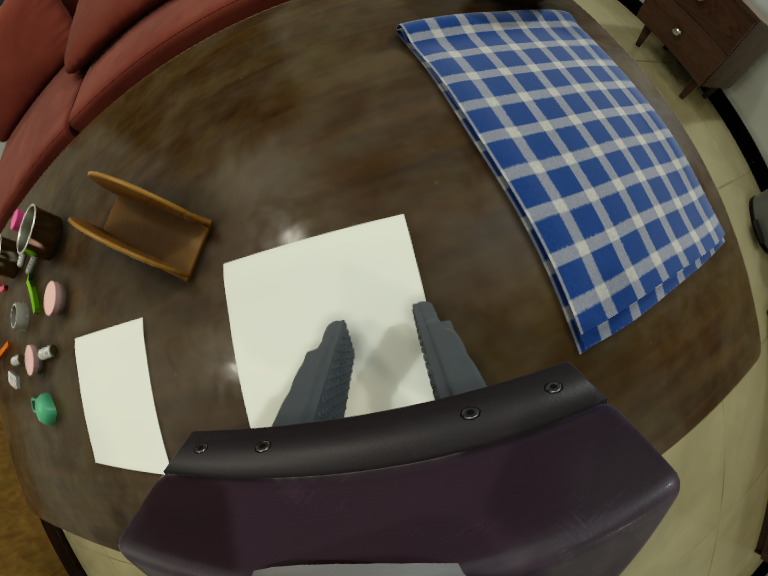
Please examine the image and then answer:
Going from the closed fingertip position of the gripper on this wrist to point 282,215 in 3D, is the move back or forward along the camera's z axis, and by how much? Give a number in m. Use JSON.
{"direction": "forward", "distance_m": 0.032}

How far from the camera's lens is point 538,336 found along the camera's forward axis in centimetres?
18.6

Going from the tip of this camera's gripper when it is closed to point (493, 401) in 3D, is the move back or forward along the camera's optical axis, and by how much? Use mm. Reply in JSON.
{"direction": "back", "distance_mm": 119}

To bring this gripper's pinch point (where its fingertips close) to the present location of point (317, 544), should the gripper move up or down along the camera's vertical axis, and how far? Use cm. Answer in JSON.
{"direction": "down", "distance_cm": 1.6}

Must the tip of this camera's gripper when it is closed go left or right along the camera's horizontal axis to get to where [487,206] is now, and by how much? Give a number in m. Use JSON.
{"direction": "right", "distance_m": 0.073}

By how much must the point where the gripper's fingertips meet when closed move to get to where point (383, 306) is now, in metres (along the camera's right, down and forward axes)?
(0.000, -0.013, 0.014)

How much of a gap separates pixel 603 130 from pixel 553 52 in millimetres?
105

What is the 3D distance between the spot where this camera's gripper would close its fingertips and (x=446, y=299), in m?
0.046

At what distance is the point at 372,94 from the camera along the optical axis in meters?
0.228

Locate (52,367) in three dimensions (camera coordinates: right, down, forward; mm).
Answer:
(-423, 101, 223)

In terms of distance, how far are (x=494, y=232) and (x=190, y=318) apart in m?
0.235

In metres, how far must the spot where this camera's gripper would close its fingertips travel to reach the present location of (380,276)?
0.037

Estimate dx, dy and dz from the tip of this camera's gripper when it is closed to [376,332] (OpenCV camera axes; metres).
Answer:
(-0.004, 0.003, 0.011)

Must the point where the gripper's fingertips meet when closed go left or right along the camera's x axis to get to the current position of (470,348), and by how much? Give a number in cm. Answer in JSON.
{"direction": "right", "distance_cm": 5.6}

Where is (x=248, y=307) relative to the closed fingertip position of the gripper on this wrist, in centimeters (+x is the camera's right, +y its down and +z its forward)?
(-9.5, -1.1, 2.2)

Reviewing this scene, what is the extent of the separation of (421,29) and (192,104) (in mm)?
251

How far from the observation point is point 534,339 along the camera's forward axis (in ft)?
0.610

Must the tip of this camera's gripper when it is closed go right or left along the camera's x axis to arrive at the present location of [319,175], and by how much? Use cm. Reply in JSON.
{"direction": "left", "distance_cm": 4.7}

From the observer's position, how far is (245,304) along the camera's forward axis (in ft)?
0.678

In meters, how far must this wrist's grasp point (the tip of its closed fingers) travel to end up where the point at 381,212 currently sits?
0.081
